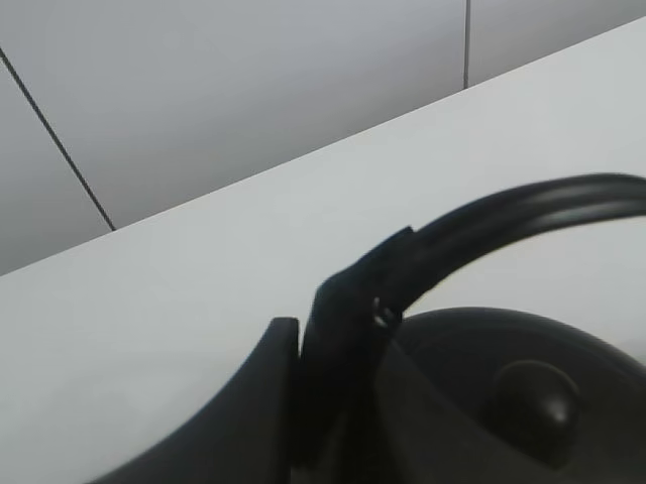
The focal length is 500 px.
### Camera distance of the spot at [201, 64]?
42.7 centimetres.

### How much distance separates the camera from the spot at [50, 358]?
32.4 centimetres.

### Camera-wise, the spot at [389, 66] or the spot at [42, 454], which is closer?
The spot at [42, 454].

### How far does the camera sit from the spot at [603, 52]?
45.5 centimetres.

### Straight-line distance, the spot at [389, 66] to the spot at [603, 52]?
19.3 centimetres.

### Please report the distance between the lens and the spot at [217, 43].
42.3 centimetres.

